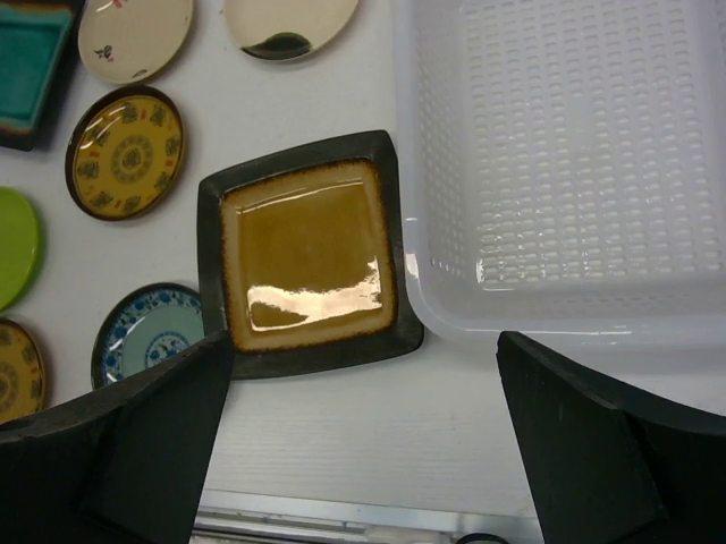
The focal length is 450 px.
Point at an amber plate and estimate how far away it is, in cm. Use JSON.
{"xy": [397, 333], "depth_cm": 35.1}
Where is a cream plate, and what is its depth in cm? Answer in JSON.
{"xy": [129, 39], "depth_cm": 50.2}
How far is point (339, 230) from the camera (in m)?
0.39
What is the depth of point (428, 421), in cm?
35.7
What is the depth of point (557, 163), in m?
0.36
